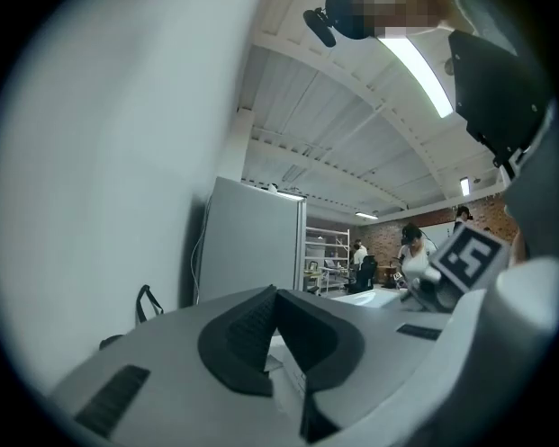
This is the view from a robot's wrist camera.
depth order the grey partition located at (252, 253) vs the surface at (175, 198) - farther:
the grey partition located at (252, 253)
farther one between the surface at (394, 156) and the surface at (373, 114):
the surface at (394, 156)
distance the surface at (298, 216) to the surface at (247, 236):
0.48 m
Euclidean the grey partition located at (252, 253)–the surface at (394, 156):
4.13 m
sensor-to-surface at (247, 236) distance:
0.92 m
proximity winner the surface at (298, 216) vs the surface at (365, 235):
the surface at (298, 216)
